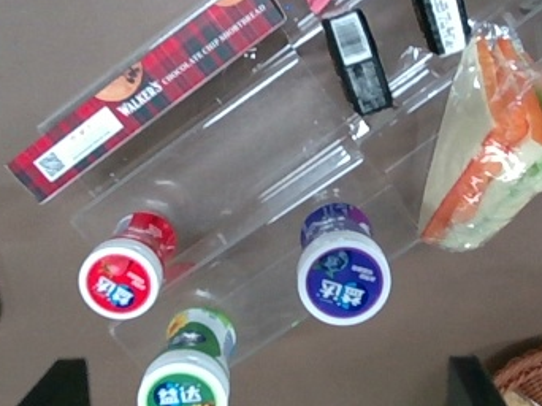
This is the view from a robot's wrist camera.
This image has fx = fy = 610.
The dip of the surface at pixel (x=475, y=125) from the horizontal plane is 88 deg.
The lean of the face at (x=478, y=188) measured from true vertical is 42 deg.
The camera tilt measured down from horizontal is 73 deg.
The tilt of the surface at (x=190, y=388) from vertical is 86 deg.
